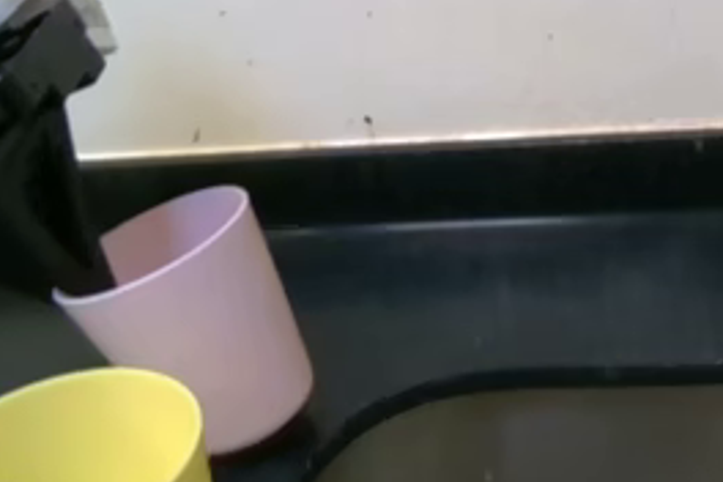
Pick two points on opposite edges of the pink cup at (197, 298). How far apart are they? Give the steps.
Physical span: about 9.6 cm
Edge pixels: (128, 222), (297, 409)
Apparent span = sqrt((297 - 128)^2 + (409 - 222)^2) = 252 px
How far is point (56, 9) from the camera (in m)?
0.294
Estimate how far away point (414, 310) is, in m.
0.433
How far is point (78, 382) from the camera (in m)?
0.264
